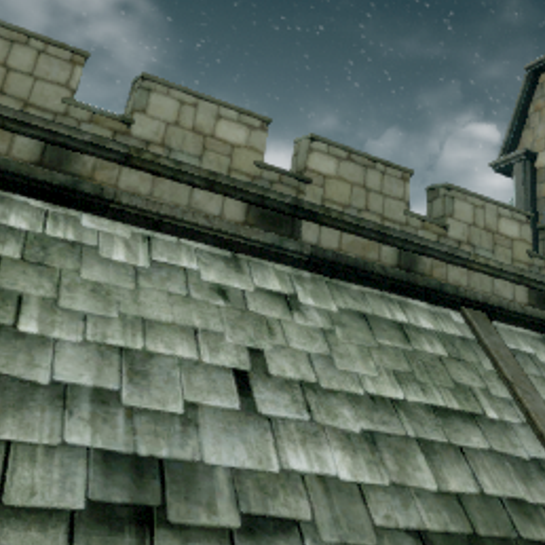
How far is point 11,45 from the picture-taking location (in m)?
9.17

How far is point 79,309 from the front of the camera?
8.12m

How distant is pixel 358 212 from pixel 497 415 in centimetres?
371

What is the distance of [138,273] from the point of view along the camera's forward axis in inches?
357

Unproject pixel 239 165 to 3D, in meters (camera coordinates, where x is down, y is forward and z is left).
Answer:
(-1.71, 10.54, 0.51)

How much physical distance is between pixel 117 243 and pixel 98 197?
0.72m

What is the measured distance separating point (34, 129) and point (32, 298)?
8.28ft

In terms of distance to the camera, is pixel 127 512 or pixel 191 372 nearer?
pixel 127 512

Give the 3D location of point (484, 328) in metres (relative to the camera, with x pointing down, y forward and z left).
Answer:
(0.88, 12.09, -3.72)

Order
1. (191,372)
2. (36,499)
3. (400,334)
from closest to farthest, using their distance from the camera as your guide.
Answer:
1. (36,499)
2. (191,372)
3. (400,334)

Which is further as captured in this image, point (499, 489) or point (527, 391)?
point (527, 391)

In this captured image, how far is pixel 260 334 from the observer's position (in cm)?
927

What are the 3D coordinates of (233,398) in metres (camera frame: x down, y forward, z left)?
(1.32, 8.18, 0.41)

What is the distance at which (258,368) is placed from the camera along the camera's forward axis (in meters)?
8.77

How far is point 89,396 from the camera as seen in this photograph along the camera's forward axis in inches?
288

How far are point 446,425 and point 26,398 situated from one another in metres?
5.43

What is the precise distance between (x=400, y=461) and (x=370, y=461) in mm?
454

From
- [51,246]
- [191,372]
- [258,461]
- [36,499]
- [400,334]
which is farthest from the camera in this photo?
[400,334]

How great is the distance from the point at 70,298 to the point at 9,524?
8.91 feet

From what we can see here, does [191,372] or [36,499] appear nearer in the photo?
[36,499]

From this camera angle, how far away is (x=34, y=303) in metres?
7.89

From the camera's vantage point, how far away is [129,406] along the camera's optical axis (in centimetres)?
743

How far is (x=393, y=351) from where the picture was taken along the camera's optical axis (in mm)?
10418
